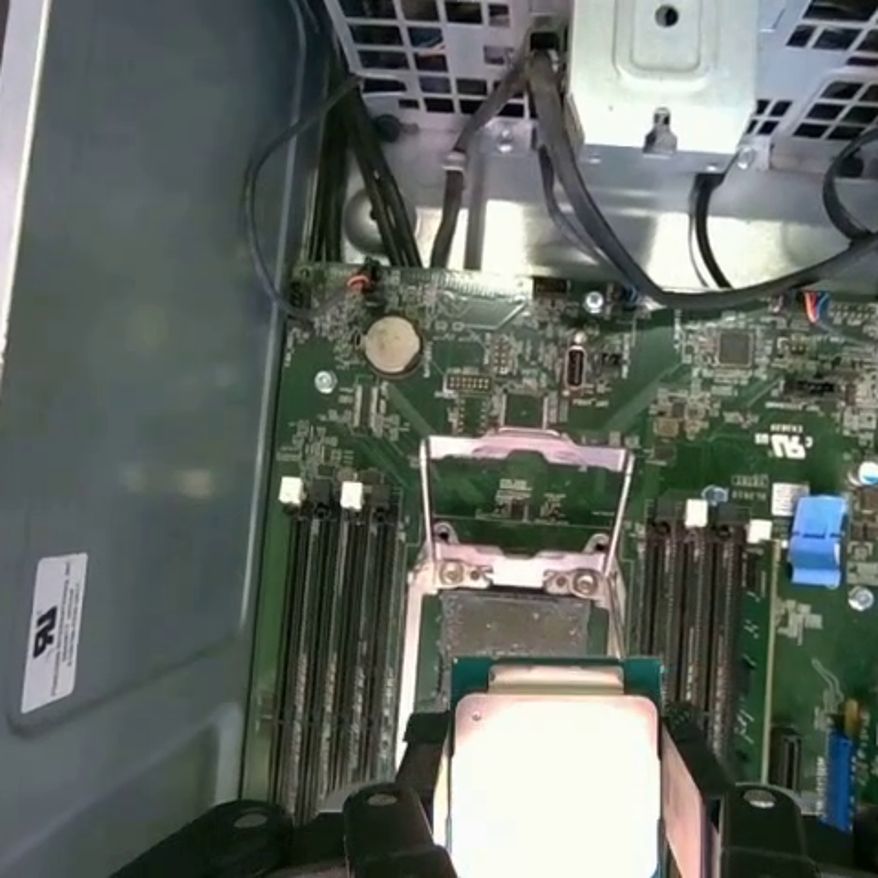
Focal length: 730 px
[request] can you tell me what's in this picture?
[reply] a black gripper is holding a shiny square chip over a green circuit board inside an open metal case, with cables running along the top.
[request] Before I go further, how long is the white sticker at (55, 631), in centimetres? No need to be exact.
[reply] 3 cm, roughly.
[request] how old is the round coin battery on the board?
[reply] can't tell from a photo
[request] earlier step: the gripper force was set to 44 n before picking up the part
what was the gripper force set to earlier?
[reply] it was set to 44 n.
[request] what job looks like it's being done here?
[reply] it looks like a processor is being put into or taken out of its socket.
